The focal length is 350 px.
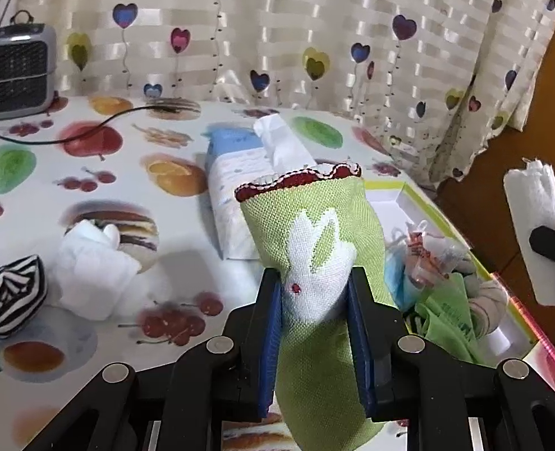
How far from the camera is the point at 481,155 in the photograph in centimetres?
100.5

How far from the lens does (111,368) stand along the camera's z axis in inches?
2.94

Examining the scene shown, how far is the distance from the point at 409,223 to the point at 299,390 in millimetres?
371

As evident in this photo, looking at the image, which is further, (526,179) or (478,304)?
(478,304)

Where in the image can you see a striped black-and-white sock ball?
(10, 294)

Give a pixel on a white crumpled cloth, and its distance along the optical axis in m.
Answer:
(93,268), 0.227 m

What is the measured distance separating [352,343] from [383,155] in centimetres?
52.7

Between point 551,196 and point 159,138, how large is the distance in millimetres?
445

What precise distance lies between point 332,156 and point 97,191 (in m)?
0.345

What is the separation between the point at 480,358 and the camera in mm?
243

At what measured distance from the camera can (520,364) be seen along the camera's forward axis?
2.47 inches

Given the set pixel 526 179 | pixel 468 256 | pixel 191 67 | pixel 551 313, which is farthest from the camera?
pixel 551 313

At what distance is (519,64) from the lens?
0.738 meters

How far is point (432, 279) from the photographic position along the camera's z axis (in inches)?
11.14

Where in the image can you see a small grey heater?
(18, 72)

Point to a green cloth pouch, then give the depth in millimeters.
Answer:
[312,234], 108 millimeters

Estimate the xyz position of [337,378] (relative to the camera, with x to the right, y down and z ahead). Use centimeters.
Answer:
(1.9, 5.3, 11.0)

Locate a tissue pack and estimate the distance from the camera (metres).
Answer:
(230, 222), 0.287 metres

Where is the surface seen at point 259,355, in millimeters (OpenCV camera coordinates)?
(-5, 33, 82)

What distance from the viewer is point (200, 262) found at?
0.309 m

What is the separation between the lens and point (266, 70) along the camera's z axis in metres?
0.678

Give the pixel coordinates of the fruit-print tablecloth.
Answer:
(32,167)
